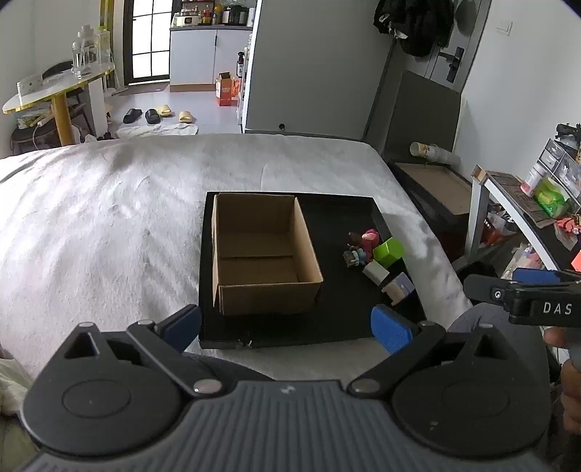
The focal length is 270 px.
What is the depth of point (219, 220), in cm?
48.9
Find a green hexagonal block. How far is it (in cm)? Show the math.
Position in the image: (389, 251)
Edges: (381, 243), (395, 262)
Span in pixels = sqrt((395 - 381)**2 + (262 - 243)**2) = 24 px
True span ~ 4.7 cm
Distance from the camera = focal length * true span / span in pixels = 270 * 4.7 / 24 = 52.9 cm
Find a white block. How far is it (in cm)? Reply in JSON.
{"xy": [376, 273], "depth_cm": 52.1}
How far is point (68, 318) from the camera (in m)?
0.354
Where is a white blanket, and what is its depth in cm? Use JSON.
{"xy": [109, 225], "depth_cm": 51.2}
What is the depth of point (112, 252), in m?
0.465
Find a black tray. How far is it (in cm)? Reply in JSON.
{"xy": [341, 218], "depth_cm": 63.6}
